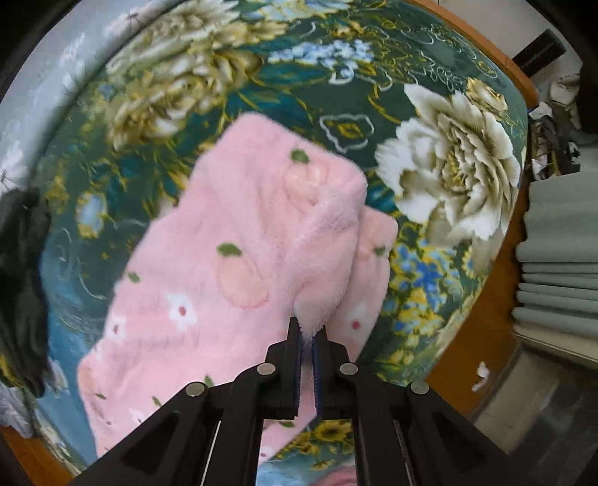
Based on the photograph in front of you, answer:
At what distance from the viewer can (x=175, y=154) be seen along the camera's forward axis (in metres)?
0.206

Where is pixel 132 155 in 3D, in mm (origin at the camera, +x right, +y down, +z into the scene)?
(-207, -126, 206)

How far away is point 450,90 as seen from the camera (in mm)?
211

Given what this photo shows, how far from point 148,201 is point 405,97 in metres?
0.321

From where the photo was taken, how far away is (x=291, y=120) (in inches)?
8.16

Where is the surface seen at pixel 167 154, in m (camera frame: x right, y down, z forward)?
(-0.149, -0.115, 0.206)

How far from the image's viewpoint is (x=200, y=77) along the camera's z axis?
0.683 feet

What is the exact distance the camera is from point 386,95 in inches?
8.26

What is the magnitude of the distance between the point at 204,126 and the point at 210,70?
10.1 centimetres

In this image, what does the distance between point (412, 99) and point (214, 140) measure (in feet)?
0.779

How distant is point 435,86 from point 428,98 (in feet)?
0.123

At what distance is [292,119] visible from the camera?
20.7 cm

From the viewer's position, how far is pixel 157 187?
205mm

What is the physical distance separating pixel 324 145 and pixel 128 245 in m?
0.234

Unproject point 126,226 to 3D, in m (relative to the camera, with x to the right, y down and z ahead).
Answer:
(-0.198, -0.036, 0.205)

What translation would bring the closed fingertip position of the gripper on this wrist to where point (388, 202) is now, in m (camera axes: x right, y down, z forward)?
(0.082, -0.090, 0.077)

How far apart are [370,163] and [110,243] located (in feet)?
1.001

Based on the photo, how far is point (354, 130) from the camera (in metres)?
0.208

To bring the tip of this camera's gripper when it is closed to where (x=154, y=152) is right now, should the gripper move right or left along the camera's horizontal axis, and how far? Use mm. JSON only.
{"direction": "left", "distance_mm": 169}

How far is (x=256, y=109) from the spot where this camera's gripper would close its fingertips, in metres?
0.217

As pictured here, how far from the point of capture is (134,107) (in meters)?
0.207
